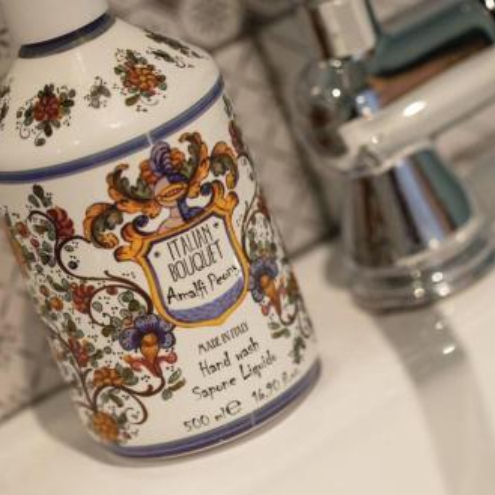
The depth offset of the faucet base seen at (426, 276) relative to pixel (131, 274) is 0.088 meters.
Along the camera's viewing axis, the bottle label seen at (163, 288) is 0.520 meters out.
The camera is separated from pixel (131, 297) by 0.519 meters.
In this image, the depth of pixel (253, 367) is roughly 0.540 meters.
The image puts pixel (336, 394) at a depth of 0.567 meters.
